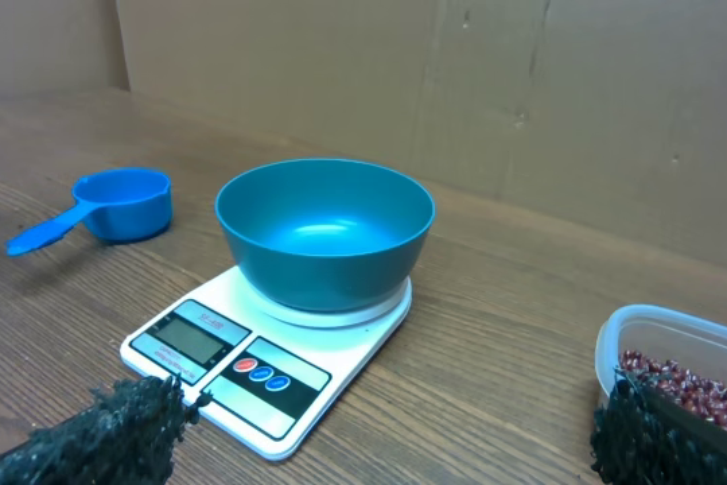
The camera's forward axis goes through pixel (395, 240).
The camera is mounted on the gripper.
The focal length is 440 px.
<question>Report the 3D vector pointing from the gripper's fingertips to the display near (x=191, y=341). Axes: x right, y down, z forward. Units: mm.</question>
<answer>(-146, 38, 217)</answer>
